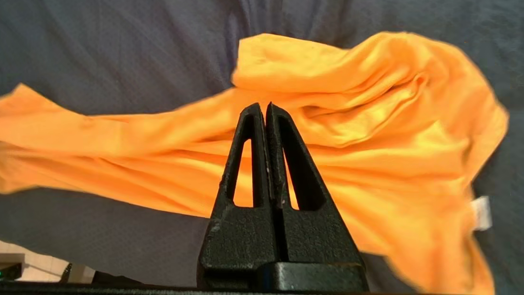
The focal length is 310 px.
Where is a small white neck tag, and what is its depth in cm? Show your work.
Pixel: (481, 212)
Edges: (480, 196), (483, 230)
Size in the image = √((483 - 480)² + (230 - 196)²) = 34 px
True size ≈ 2.9 cm
Distance from the camera = focal length · true size / size in the image = 310 · 2.9 / 34 = 26.4 cm
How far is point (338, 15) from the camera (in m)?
0.311
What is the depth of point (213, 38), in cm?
33.5
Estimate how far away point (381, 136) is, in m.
0.259
